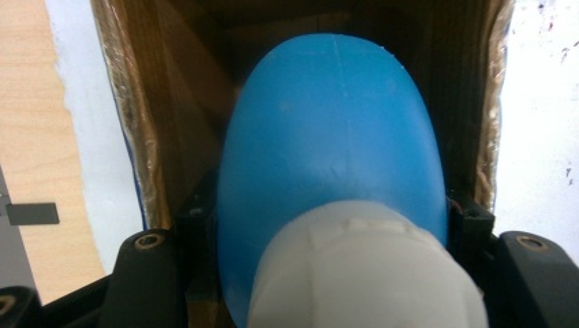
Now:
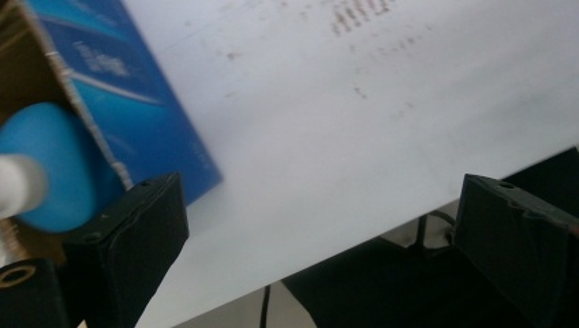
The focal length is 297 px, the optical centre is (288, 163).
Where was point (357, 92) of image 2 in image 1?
[566, 174]
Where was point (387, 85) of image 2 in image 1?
out of view
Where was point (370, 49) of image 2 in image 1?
out of view
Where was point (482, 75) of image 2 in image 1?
out of view
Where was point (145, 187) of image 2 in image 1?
on the gripper
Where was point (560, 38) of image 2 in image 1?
out of view
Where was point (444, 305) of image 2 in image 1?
out of view
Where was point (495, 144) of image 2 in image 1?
out of view
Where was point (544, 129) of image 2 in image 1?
out of view
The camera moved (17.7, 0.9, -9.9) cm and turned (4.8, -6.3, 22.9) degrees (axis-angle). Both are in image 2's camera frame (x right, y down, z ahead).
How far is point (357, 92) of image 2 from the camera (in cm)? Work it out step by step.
In image 1: (566, 174)
Lens distortion: small
Corrected for the turn = (566, 174) rotated by (-4.8, 6.3, -22.9) degrees = (615, 73)
Disparity in x = 615 - 357 = 258 px
Pixels from centre = 615 - 288 = 327 px
Depth = (focal length * move right - pixels from centre * move ahead) / disparity = (297 * 17.7 - 327 * (-9.9)) / 258 = (5256.9 - (-3237.3)) / 258 = 8494.2 / 258 = 32.9 cm
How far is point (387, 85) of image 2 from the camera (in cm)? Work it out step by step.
In image 1: out of view, so can't triangulate
Estimated depth ≈ 32.4 cm
